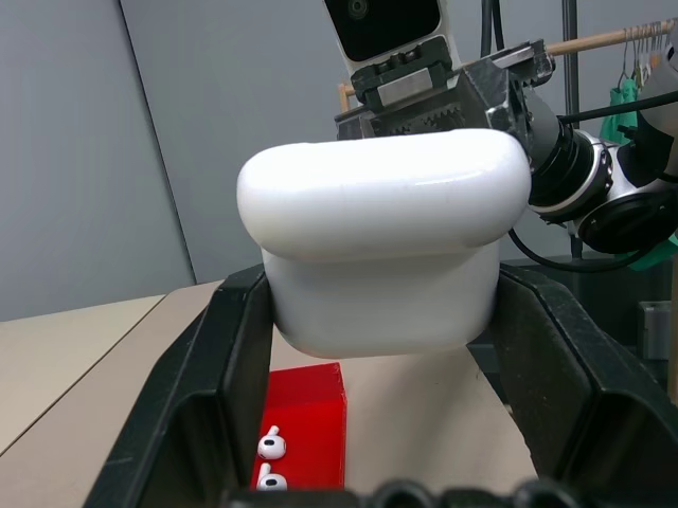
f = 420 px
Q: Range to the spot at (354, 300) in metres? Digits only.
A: 0.087
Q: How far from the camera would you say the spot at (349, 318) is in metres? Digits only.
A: 0.089
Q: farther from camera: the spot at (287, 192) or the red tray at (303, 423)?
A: red tray at (303, 423)
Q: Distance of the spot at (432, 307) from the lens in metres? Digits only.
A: 0.087
